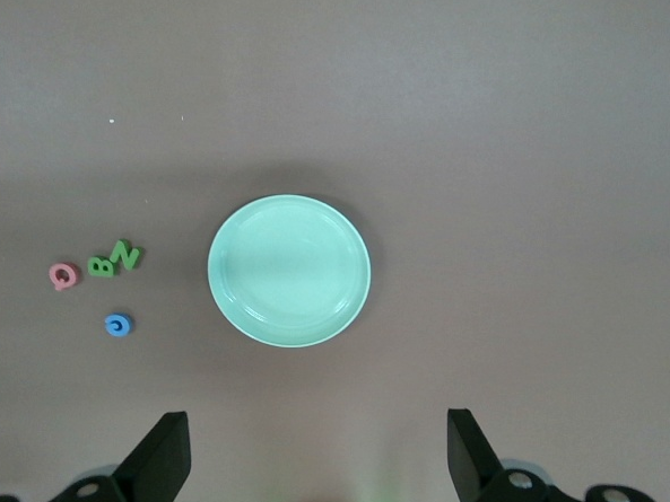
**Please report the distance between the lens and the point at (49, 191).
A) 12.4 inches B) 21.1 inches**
B

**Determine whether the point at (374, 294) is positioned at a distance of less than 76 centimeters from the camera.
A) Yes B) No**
A

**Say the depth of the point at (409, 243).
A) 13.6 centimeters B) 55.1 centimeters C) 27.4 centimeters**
B

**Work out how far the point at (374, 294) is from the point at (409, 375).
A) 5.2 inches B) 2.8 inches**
A

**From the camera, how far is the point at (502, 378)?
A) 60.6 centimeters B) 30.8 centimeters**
A

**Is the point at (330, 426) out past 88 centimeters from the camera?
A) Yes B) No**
B

